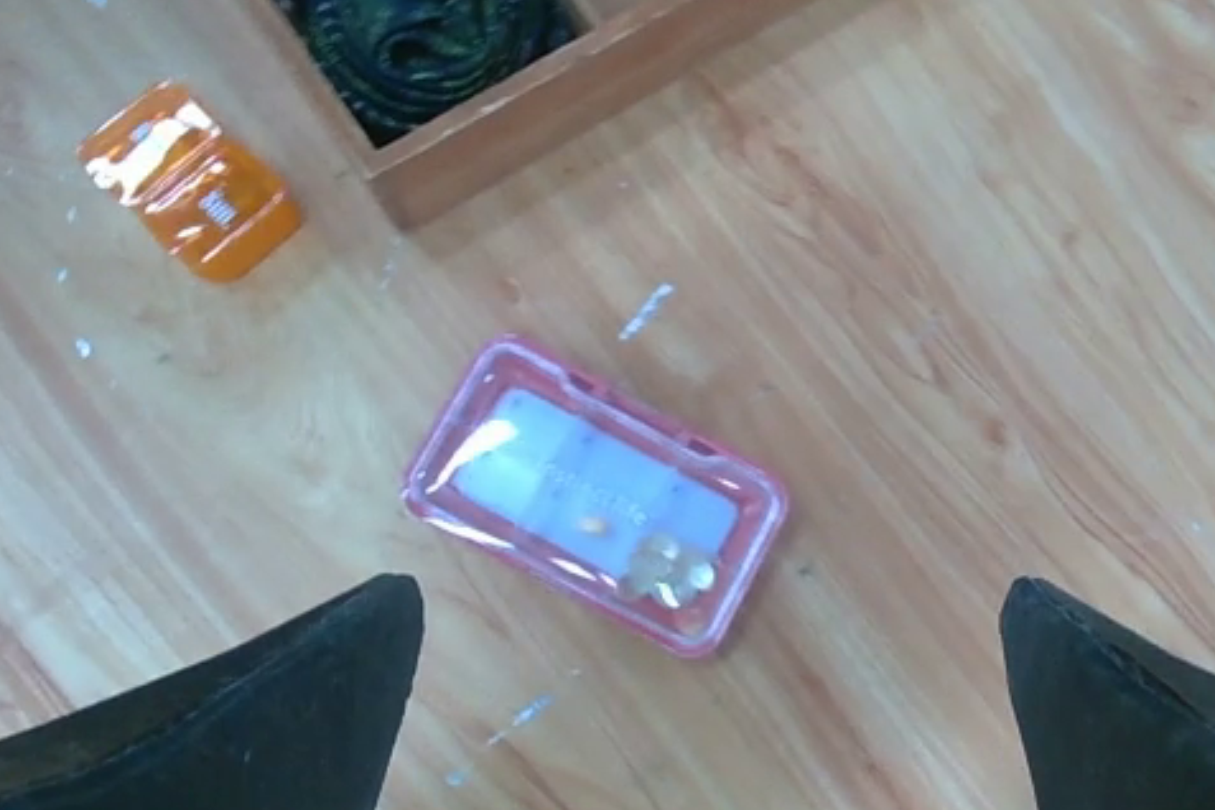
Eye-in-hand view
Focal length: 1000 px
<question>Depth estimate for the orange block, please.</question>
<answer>12.4in</answer>
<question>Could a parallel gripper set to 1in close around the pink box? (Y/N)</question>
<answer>N</answer>
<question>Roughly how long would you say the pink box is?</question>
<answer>4.6in</answer>
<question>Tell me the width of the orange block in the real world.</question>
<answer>1.6in</answer>
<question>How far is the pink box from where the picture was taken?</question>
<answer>13.2in</answer>
